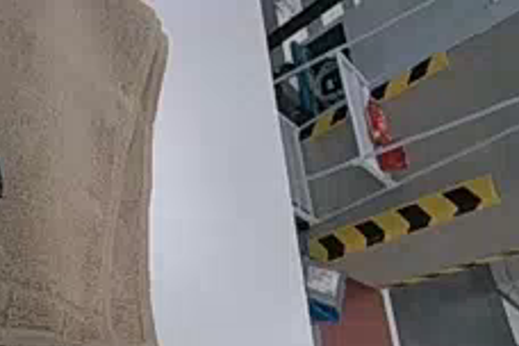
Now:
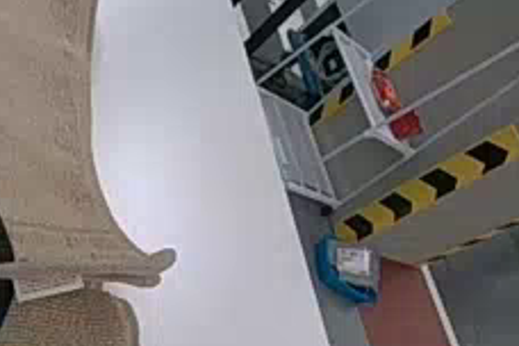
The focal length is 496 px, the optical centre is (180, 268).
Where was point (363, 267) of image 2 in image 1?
[330, 287]
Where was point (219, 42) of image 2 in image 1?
[256, 98]
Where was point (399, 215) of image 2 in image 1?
[371, 241]
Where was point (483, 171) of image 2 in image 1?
[456, 214]
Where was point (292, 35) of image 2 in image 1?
[295, 47]
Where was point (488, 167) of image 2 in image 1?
[460, 210]
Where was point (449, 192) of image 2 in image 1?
[421, 228]
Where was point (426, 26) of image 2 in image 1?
[424, 64]
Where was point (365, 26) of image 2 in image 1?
[366, 54]
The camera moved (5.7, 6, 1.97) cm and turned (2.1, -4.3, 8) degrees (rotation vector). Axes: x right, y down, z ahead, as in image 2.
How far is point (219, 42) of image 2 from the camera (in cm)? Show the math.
Match in image 1: (256, 98)
Lens distortion: small
Without the rotation = (256, 98) rotated by (-2.1, 4.3, -8) degrees = (270, 105)
Shift in y = 105 − 42 = 63 px
Pixels from centre = 105 − 268 = -163 px
Depth = (focal length × move down − pixels from centre × move ahead) / shift = (496 × 6 − (-163) × 1.97) / 63 = (2976 − (-321.11)) / 63 = 3297.11 / 63 = 52.3 cm
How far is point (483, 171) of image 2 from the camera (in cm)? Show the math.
Match in image 1: (456, 214)
Lens distortion: small
Without the rotation = (456, 214) rotated by (-2.1, 4.3, -8) degrees = (496, 188)
Shift in y = 188 − 171 = 17 px
Pixels from centre = 188 − 268 = -80 px
Depth = (focal length × move down − pixels from centre × move ahead) / shift = (496 × 6 − (-80) × 1.97) / 17 = (2976 − (-157.6)) / 17 = 3133.6 / 17 = 184.3 cm
